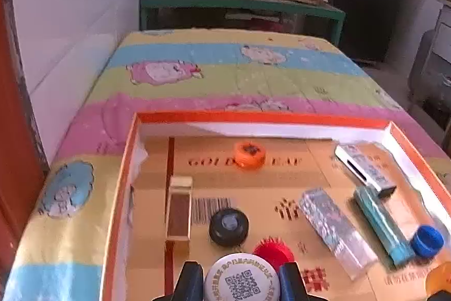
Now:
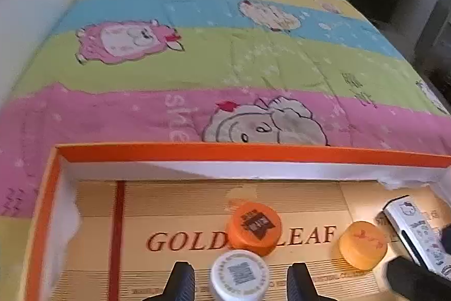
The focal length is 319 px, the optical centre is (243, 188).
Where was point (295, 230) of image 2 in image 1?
[275, 158]
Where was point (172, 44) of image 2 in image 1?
[195, 74]
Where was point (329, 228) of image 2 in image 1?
[297, 159]
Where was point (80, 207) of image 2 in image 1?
[147, 149]
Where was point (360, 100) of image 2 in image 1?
[325, 101]
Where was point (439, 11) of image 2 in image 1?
[425, 43]
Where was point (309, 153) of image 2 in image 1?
[284, 117]
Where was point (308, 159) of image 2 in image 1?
[281, 121]
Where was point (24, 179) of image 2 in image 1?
[108, 139]
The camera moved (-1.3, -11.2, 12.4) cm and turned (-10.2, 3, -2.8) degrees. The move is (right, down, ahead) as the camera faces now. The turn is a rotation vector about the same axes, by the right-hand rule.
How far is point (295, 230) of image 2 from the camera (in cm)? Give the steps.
Match in image 1: (275, 158)
Lens distortion: small
With the camera's turn undone = (275, 158) rotated by (10.2, -3, 2.8) degrees = (262, 101)
Disparity in y = 101 - 230 = -129 px
Pixels from centre = 101 - 188 = -87 px
Depth = (focal length * move down - pixels from centre * move ahead) / disparity = (319 * (-11.2) - (-87) * 12.4) / (-129) = (-3572.8 - (-1078.8)) / (-129) = -2494 / (-129) = 19.3 cm
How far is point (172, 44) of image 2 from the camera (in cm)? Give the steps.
Match in image 1: (195, 74)
Lens distortion: too large to triangulate
Estimated depth: about 30.7 cm
